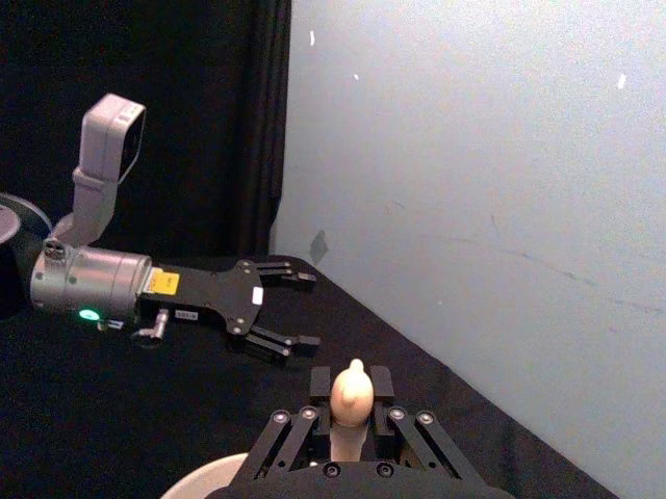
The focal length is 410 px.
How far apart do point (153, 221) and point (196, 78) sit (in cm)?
32.5

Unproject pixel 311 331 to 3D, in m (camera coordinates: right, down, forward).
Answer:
(-0.027, 0.117, 0.588)

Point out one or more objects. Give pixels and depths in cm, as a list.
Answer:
- knob (350, 389): 14.1 cm

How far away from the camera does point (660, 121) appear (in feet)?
1.116

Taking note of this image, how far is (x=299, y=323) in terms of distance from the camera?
604mm

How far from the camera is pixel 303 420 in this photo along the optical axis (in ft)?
0.426

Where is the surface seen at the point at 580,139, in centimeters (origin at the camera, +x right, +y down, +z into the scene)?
(24.2, -10.7, 39.5)

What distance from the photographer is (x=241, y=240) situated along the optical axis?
0.979 meters

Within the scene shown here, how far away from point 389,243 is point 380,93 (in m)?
0.241

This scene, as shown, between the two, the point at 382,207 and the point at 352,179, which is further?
the point at 352,179

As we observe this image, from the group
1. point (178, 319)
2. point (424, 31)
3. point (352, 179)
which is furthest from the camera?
point (352, 179)

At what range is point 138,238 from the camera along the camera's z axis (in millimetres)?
907

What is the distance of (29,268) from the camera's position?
30.1 cm

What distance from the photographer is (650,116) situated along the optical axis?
1.135 feet

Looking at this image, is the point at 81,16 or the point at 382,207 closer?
the point at 382,207

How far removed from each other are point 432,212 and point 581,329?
0.772 ft

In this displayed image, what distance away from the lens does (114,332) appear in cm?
50.4

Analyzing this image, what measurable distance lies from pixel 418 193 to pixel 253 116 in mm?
499
